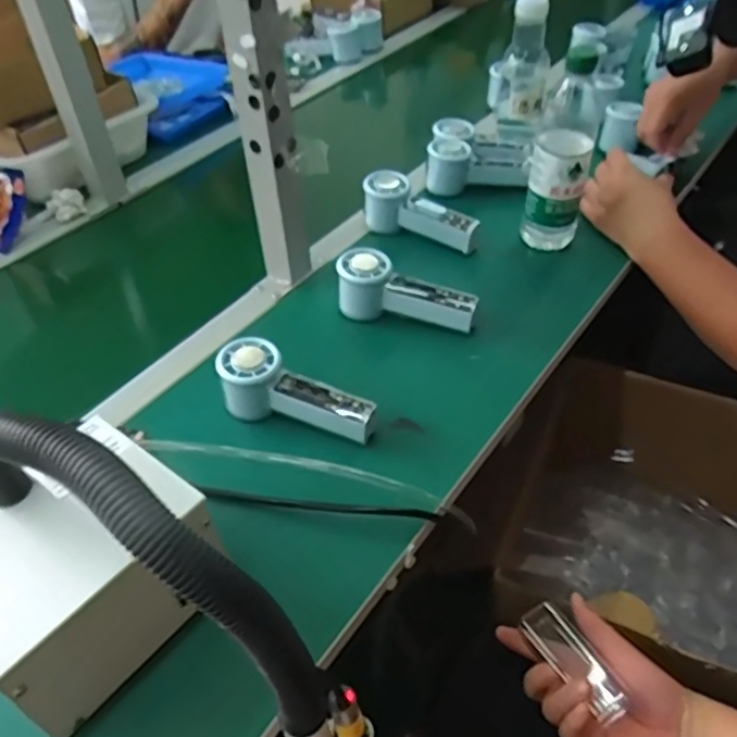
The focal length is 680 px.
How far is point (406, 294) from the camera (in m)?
0.70
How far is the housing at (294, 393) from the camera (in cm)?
62.9
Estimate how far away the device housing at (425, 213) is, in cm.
83.0
